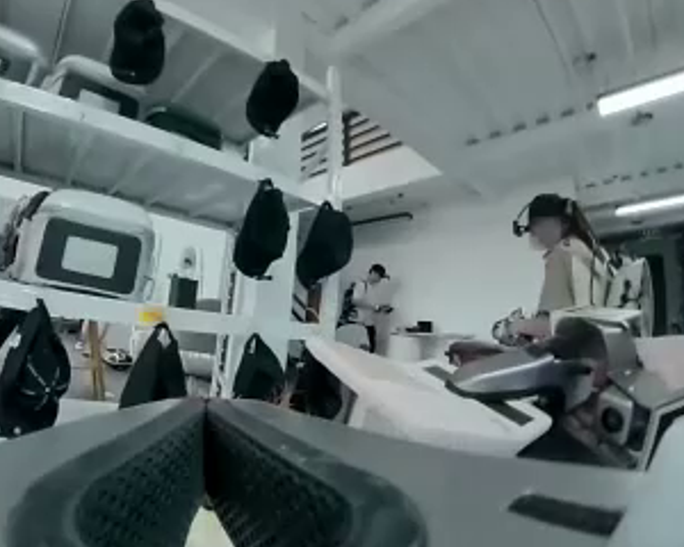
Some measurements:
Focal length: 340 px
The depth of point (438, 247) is 4.72 m.
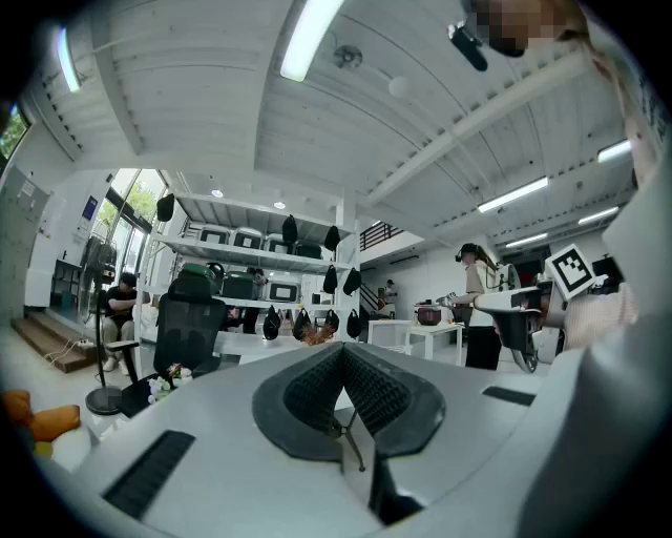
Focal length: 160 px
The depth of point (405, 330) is 1.50 m.
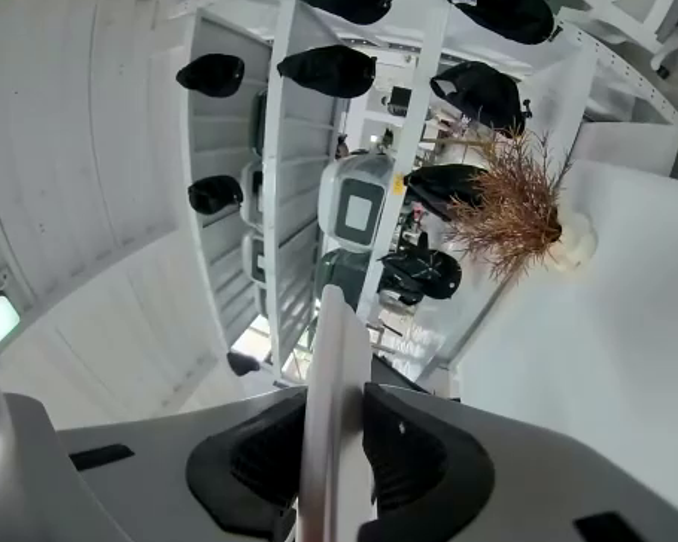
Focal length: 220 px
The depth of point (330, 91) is 0.50 m.
